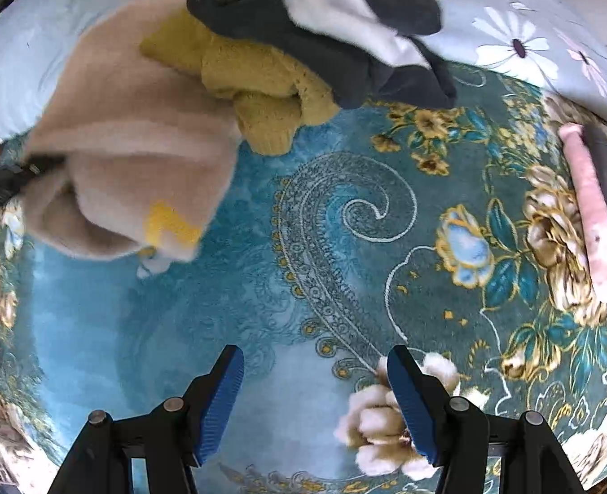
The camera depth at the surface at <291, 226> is 268 millimetres.
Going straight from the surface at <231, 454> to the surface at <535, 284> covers 409 millimetres.
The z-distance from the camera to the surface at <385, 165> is 266 millimetres.
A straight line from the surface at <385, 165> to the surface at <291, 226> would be 115 millimetres long.
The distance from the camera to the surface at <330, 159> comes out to 272 millimetres.
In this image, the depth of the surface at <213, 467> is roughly 243 millimetres.
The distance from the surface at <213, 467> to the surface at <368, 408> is 208 millimetres.
